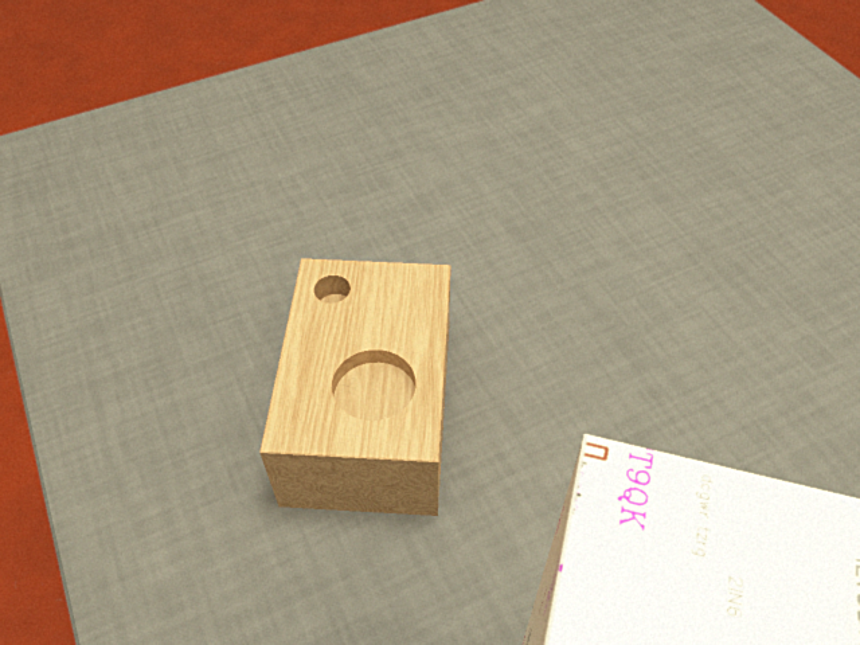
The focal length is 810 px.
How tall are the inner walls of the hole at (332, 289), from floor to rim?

About 1.4 cm.

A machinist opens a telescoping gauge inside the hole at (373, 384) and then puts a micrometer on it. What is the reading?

About 3.7 cm.

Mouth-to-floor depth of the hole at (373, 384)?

About 1.0 cm.

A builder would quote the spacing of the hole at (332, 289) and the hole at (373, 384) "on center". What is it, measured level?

About 5.9 cm.

